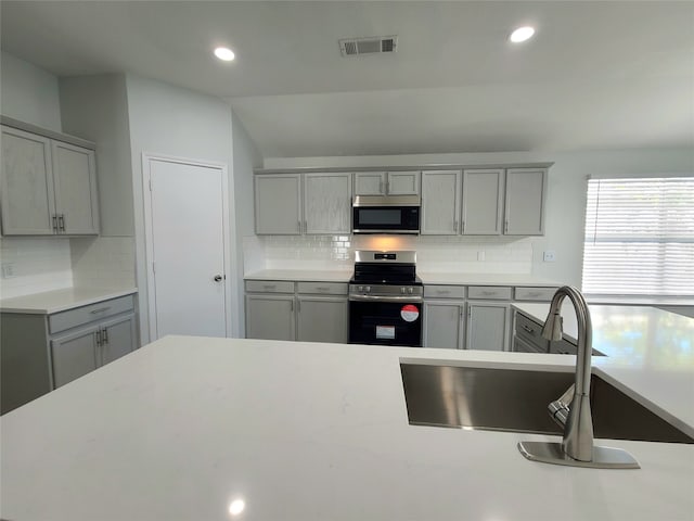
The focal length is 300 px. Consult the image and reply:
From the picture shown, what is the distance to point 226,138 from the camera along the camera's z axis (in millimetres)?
2896

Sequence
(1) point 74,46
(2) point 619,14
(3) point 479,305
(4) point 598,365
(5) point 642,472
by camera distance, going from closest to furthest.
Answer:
(5) point 642,472 < (4) point 598,365 < (2) point 619,14 < (1) point 74,46 < (3) point 479,305

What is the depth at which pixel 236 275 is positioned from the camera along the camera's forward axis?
10.3ft

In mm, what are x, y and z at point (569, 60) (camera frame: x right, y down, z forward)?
(1623, -1457, 2191)

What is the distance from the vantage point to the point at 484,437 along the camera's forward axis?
70 centimetres

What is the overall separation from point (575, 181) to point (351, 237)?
2.58m

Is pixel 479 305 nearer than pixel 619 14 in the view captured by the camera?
No

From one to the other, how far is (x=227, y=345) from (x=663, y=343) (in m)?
1.89

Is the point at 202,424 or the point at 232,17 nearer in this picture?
the point at 202,424

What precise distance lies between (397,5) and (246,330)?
3056mm

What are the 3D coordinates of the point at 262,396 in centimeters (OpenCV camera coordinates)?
(-24, 39, 86)

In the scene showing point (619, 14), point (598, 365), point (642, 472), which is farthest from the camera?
point (619, 14)

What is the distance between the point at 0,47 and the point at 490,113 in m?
3.91

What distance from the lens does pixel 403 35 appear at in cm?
196

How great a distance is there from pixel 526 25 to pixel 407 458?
2.44 meters

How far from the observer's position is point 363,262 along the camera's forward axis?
358cm

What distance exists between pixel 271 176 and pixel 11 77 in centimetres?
206

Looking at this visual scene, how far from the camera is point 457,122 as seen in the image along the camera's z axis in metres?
3.03

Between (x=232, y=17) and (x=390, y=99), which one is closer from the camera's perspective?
(x=232, y=17)

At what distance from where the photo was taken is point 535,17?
1797 mm

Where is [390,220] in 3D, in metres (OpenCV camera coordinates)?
(0.48, -0.43, 3.28)

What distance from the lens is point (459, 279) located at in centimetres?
316

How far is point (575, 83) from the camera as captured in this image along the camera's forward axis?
2525 mm
